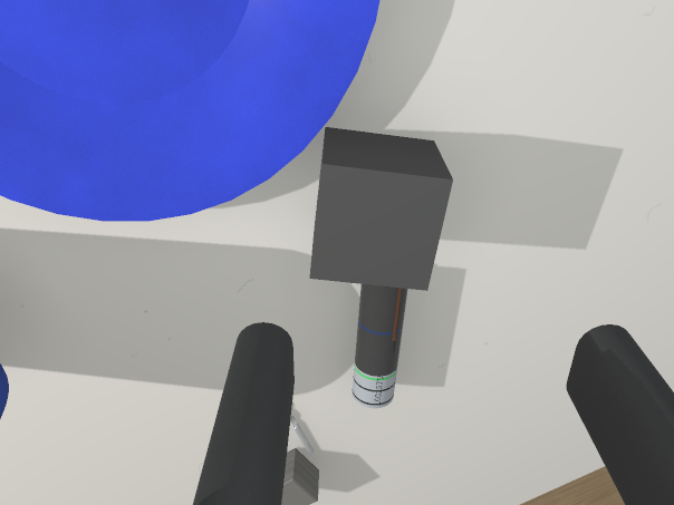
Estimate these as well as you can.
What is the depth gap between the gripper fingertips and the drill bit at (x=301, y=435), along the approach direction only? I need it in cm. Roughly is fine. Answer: The drill bit at (x=301, y=435) is 13cm ahead.
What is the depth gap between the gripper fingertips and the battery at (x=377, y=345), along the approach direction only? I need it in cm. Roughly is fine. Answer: The battery at (x=377, y=345) is 11cm ahead.
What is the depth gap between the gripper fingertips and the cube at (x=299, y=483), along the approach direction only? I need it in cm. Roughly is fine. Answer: The cube at (x=299, y=483) is 11cm ahead.
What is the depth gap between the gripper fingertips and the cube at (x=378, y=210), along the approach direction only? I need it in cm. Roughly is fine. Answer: The cube at (x=378, y=210) is 8cm ahead.
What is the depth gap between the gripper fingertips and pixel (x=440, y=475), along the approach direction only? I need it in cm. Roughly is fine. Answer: Pixel (x=440, y=475) is 13cm ahead.
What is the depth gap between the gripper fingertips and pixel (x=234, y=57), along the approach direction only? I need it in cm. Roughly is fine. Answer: Pixel (x=234, y=57) is 12cm ahead.
